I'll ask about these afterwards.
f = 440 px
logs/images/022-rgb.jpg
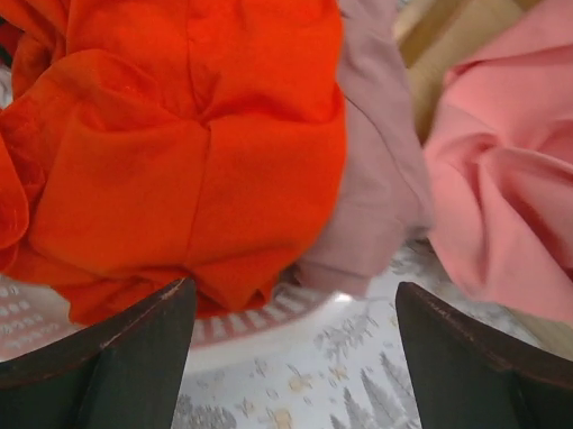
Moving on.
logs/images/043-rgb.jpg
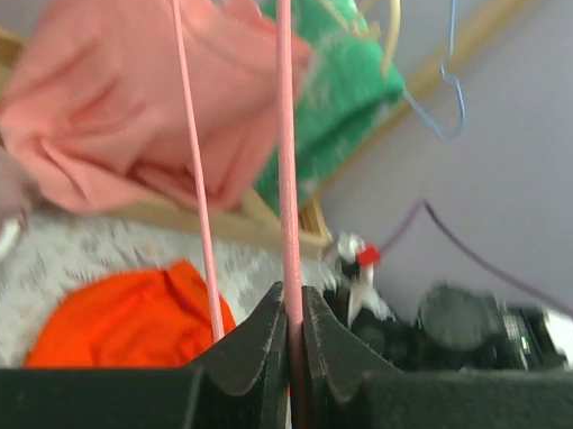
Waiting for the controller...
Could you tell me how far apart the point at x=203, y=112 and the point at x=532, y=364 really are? ~41.9 centimetres.
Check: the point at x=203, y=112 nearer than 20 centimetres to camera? No.
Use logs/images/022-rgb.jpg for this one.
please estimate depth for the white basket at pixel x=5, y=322 ~23.7 centimetres.
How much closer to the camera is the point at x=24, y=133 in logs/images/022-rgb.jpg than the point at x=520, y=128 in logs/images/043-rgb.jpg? 43.0 centimetres.
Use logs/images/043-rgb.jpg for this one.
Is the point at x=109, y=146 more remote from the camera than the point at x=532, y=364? Yes.
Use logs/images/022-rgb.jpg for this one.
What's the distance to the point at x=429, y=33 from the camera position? ~32.5 centimetres.
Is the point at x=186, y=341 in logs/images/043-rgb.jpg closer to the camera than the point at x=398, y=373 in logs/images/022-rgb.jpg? No.
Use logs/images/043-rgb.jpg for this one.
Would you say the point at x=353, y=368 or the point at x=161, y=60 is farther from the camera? The point at x=161, y=60.
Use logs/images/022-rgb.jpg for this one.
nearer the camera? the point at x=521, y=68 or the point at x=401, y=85 The point at x=401, y=85.
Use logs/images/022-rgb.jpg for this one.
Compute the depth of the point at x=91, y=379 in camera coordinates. ~7.7 centimetres.
